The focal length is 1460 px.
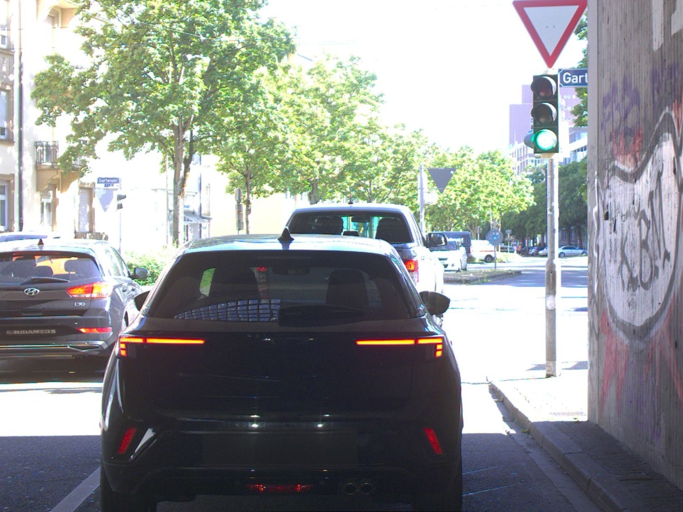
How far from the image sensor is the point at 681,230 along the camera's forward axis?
8625 millimetres

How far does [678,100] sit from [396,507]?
3486 millimetres

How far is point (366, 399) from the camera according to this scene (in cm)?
655

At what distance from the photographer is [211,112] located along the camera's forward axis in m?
49.1

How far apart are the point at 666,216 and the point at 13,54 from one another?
4872 centimetres

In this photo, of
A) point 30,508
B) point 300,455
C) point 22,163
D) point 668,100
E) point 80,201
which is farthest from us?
point 80,201

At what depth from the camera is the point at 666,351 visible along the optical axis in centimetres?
896

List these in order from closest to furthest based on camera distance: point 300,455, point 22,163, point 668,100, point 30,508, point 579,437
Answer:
1. point 300,455
2. point 30,508
3. point 668,100
4. point 579,437
5. point 22,163

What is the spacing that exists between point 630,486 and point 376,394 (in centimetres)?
270

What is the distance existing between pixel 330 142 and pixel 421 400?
57045mm

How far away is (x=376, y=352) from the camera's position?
6536mm

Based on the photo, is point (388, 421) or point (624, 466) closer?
point (388, 421)

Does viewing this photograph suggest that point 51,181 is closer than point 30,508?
No

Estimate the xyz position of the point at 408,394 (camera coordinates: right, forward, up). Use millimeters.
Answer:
(298, 6522, -615)

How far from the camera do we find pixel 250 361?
6.56m

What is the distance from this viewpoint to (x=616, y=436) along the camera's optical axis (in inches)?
421

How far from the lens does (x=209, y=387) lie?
6599 millimetres

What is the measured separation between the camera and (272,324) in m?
6.56

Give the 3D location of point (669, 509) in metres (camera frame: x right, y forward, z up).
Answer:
(1.80, 7.98, -1.38)

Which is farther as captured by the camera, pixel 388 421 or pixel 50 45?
pixel 50 45

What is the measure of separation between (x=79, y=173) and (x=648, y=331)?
45553 millimetres

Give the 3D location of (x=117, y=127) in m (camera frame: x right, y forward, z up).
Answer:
(-8.31, 54.23, 4.74)

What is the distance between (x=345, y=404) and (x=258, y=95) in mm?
45741
